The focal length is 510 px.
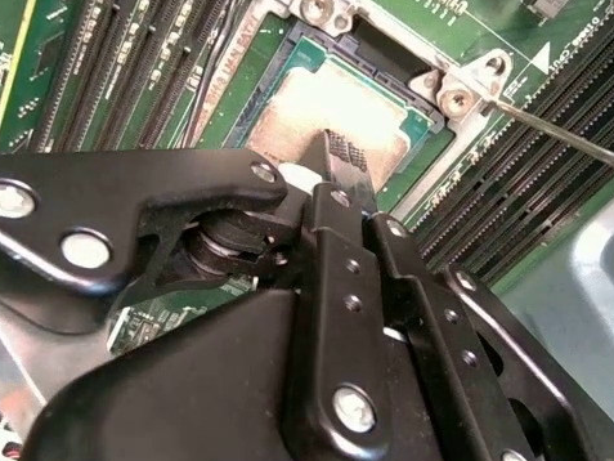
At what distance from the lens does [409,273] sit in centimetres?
11.5

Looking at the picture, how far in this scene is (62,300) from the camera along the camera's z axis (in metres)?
0.068

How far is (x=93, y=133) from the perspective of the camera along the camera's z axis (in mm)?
155

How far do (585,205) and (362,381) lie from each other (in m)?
0.134

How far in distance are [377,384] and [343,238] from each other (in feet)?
0.128

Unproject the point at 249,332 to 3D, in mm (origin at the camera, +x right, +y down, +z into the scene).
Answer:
(-9, 16, 79)

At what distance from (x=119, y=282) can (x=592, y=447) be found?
89 mm

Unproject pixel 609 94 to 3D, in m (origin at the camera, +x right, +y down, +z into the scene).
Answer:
(0.086, -0.039, 0.147)

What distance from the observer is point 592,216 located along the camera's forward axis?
0.574 feet

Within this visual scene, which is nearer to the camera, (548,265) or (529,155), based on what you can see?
(529,155)

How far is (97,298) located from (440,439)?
0.185 ft

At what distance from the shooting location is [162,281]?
0.106 m

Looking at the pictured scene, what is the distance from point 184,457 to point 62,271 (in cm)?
3.0

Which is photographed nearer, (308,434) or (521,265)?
(308,434)

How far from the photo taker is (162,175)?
3.81 inches

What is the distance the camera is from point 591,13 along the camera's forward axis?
138 mm

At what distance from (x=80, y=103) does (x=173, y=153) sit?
0.063 metres

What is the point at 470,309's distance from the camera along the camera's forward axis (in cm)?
11.8

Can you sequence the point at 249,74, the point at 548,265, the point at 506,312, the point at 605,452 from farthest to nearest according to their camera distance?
the point at 548,265 > the point at 249,74 > the point at 506,312 > the point at 605,452

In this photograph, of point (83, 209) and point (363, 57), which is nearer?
point (83, 209)

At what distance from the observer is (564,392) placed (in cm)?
10.4

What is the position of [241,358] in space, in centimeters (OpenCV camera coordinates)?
(-1.0, 1.9, 7.4)

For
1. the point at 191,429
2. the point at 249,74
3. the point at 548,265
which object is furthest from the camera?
the point at 548,265
